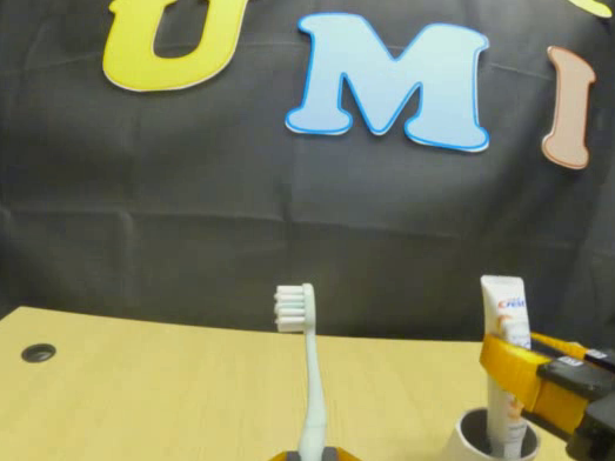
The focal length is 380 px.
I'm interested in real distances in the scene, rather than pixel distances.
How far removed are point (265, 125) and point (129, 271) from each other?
0.456 metres

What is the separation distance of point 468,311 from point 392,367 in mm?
320

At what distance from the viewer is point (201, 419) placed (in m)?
0.368

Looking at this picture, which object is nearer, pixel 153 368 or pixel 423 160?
pixel 153 368

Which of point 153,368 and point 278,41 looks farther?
point 278,41

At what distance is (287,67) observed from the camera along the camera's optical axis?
72.5 centimetres

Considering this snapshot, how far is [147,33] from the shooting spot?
69.4 cm

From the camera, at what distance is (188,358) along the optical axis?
0.509m

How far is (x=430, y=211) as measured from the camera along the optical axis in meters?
0.745

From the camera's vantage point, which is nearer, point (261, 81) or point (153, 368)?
point (153, 368)

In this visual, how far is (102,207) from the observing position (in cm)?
73.9

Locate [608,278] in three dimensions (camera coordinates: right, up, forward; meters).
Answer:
(0.749, -0.091, 0.712)

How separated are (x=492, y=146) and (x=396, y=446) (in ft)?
2.207

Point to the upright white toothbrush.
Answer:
(315, 422)

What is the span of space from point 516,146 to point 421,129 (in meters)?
0.217

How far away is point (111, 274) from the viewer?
0.763m

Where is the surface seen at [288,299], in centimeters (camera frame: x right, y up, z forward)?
(-0.9, -3.6, 17.4)

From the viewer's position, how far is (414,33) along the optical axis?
2.283 ft
